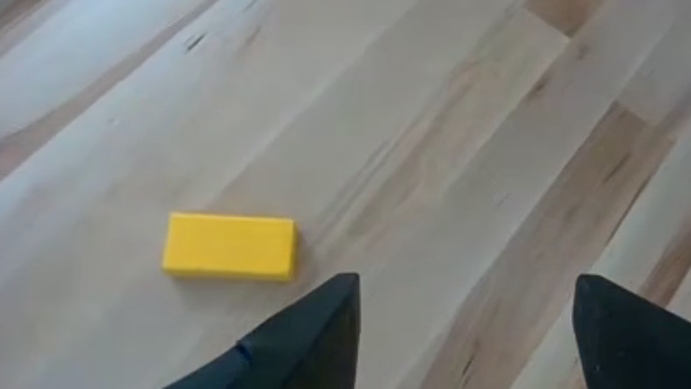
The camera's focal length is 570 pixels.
(1) Give me the width of the yellow block, please. (Unit: cm) Reply in plain English.
Solution: The yellow block is approximately 3.1 cm in width.
(2) How long is it, the yellow block? (Unit: cm) Reply in plain English.
Solution: A ruler laid along the yellow block would read about 6.4 cm.
(3) Estimate the camera's range to the yellow block. (Unit: cm) Reply in plain English.
Solution: The camera is separated from the yellow block by 27.8 cm.
